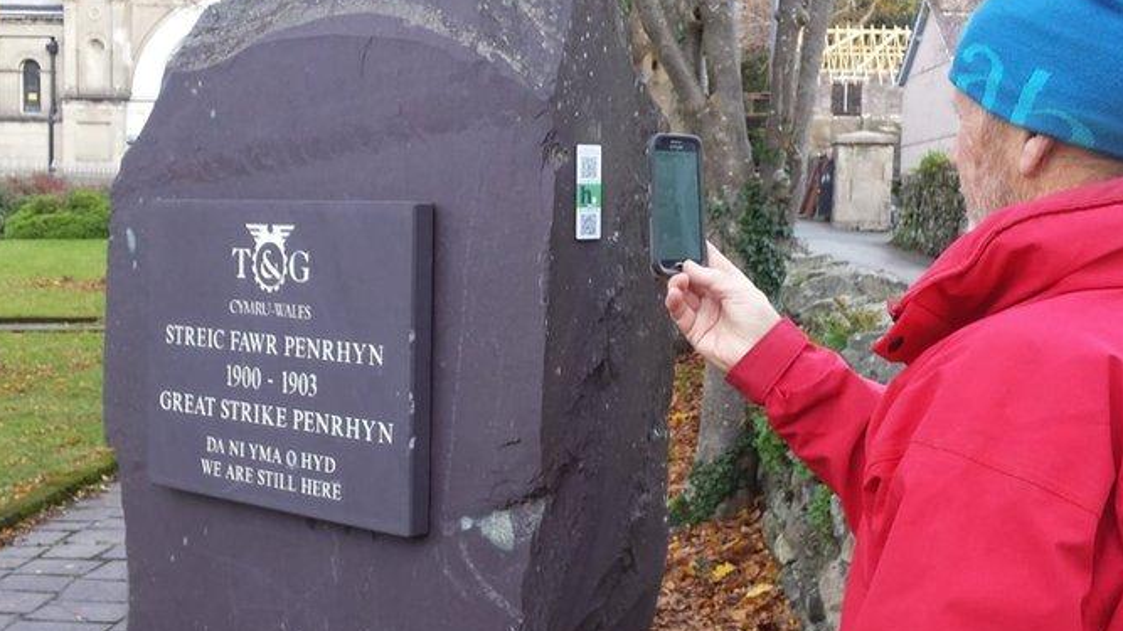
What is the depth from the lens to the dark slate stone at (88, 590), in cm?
723.8
